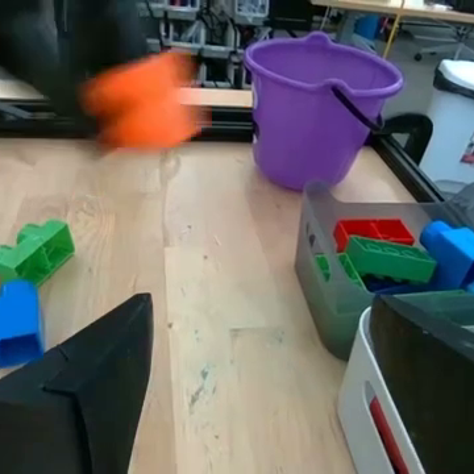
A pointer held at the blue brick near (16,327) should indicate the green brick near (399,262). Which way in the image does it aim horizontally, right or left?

Right

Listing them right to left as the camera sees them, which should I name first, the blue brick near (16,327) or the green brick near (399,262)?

The green brick

